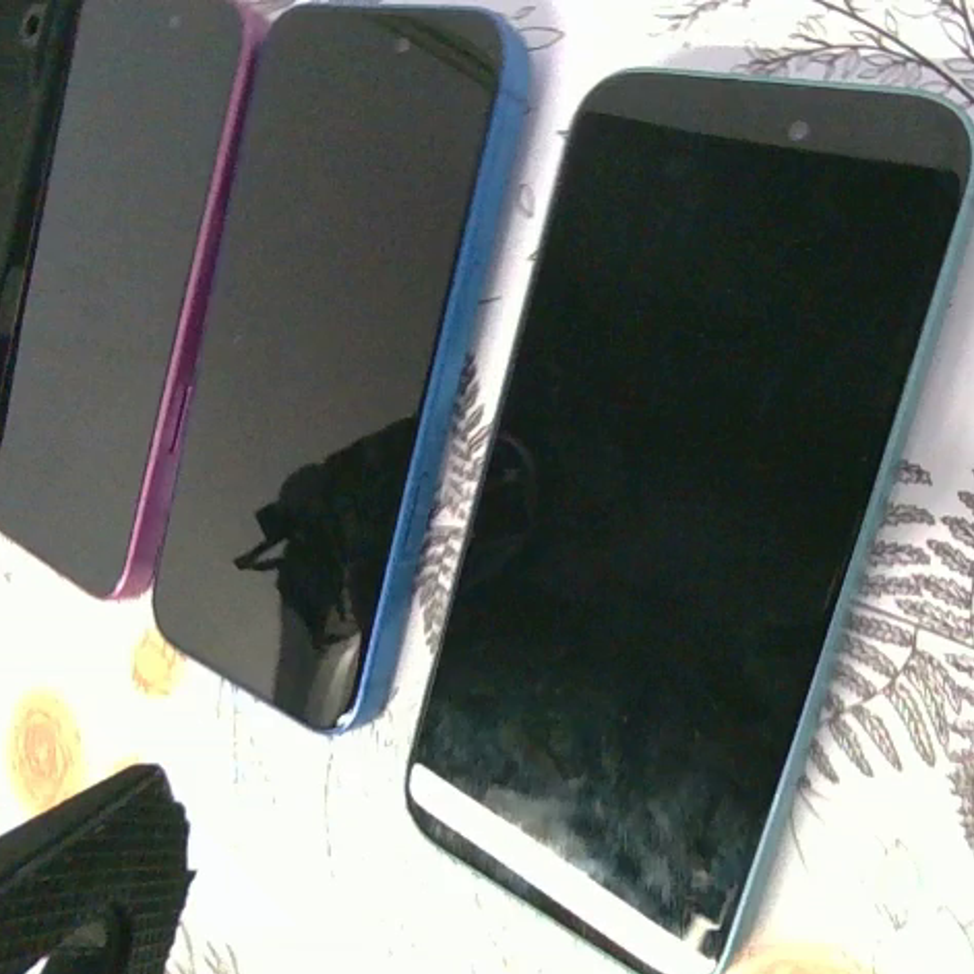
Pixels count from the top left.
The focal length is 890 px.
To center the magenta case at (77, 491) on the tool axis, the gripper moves 142 mm to the left and 22 mm down.
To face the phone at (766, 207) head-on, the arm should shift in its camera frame up.
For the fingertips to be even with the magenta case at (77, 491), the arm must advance 129 mm.
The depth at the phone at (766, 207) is 139 mm.
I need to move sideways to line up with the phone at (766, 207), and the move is 20 mm to the right.
